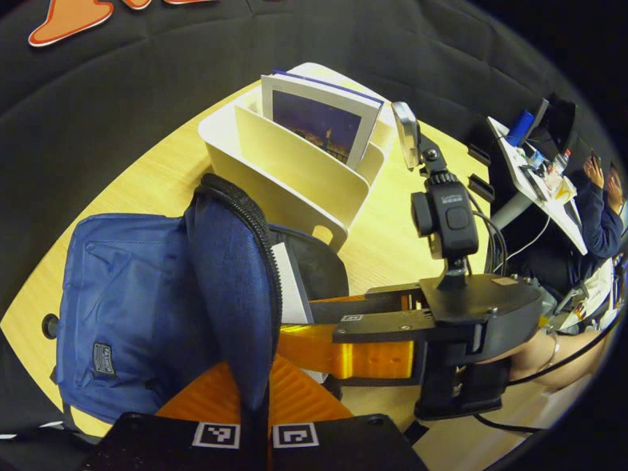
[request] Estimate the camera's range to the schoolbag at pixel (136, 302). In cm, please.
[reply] 25.8 cm.
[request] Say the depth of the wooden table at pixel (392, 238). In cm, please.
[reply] 44.1 cm.
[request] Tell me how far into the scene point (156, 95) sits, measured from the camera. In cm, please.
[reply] 35.1 cm.
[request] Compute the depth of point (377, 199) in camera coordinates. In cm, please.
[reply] 47.4 cm.
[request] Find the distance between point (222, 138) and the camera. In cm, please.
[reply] 34.8 cm.
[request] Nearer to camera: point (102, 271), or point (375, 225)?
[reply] Point (102, 271).
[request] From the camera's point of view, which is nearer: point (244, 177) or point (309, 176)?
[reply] Point (244, 177).
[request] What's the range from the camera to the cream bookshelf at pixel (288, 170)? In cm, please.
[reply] 39.3 cm.
